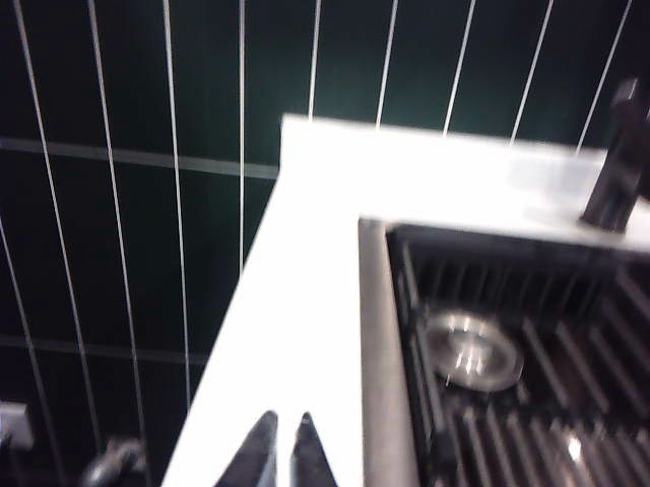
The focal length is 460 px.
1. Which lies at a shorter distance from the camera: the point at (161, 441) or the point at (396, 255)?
point at (396, 255)
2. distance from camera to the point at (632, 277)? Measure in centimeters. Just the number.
43.5
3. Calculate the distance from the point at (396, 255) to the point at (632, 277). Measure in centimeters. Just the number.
22.7
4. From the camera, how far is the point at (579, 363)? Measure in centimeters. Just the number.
39.8
